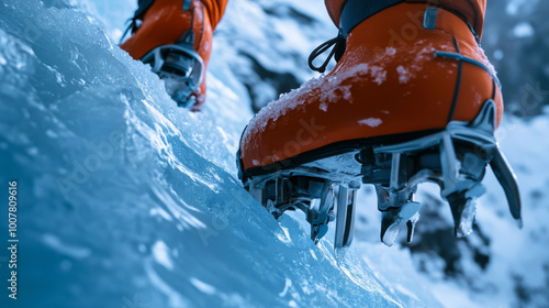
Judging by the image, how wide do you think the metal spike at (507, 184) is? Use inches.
0.5 in or so.
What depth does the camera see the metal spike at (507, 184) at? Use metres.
Its depth is about 0.487 m.
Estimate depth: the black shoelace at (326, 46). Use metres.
0.719 m from the camera.
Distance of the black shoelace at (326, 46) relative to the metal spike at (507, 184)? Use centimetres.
Looks like 31.2 cm.
